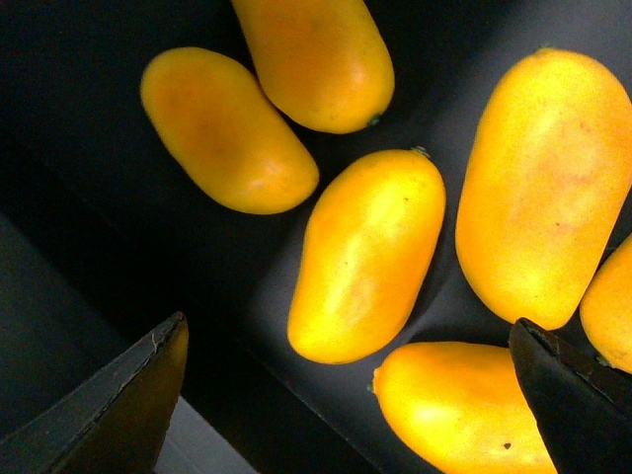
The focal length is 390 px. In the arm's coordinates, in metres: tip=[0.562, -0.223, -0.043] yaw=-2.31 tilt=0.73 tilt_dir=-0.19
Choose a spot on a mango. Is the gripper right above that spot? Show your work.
Mango: pixel (367, 255)
Where the gripper would land: (427, 301)
Gap right in the image ≈ -0.018 m
Gap up in the image ≈ 0.023 m
Image right, in the arm's axes = (cos(yaw), sin(yaw)) = (cos(-2.31), sin(-2.31)) = (-0.674, -0.739)
Image up, in the arm's axes = (-sin(yaw), cos(yaw)) = (0.739, -0.674)
Move = gap right × image right + gap up × image up = -0.018 × (-0.674, -0.739) + 0.023 × (0.739, -0.674) = (0.029, -0.002) m
Goal = tip + move = (0.562, -0.223) + (0.029, -0.002) = (0.591, -0.225) m
Distance to move = √(0.029² + (-0.002)²) = 0.029 m
Lined up (within 0.02 m)? 0.029 ≥ 0.02, so no
